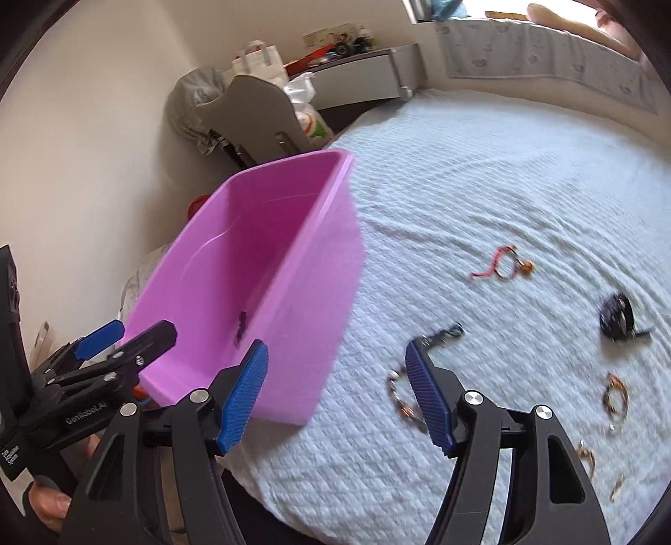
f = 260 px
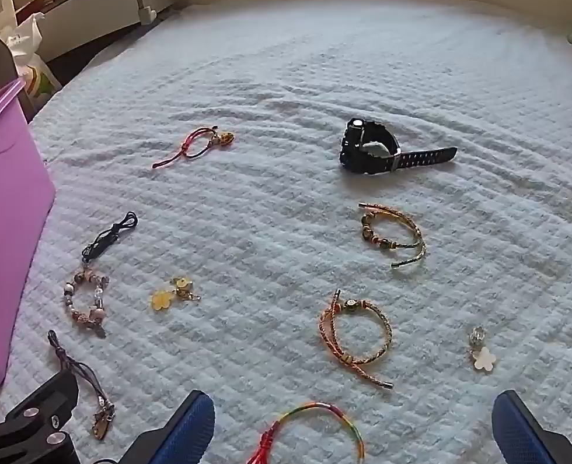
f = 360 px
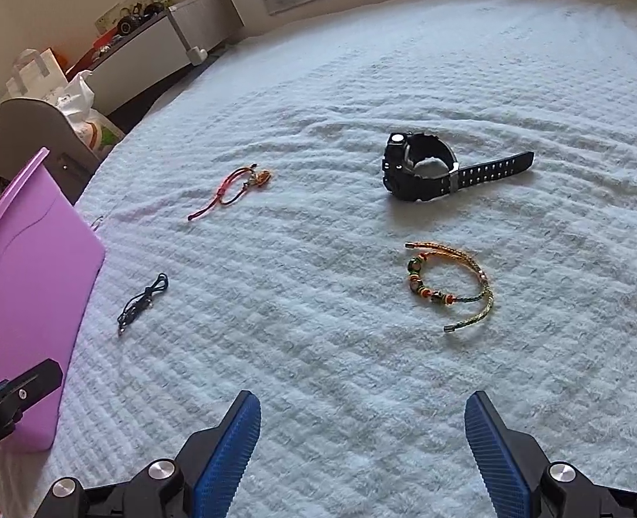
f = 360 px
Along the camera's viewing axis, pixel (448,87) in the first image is 34.7 inches out.
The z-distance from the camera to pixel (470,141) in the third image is 12.8 inches.
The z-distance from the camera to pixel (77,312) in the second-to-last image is 12.1 inches.
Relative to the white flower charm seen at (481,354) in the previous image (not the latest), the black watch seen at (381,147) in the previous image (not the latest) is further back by 7.2 inches.
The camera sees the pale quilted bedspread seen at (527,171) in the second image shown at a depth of 14.4 inches.
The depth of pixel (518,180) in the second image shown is 14.1 inches.
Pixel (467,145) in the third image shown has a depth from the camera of 12.8 inches.
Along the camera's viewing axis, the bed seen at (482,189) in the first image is 17.3 inches out.
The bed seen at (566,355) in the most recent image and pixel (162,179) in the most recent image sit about 22.7 inches from each other.
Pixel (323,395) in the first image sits 12.6 inches from the camera.
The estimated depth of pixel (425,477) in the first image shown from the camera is 8.5 inches.
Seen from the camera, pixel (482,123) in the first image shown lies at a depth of 23.7 inches.
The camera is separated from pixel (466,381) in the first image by 10.5 inches.
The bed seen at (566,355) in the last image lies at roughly 6.7 inches from the camera.
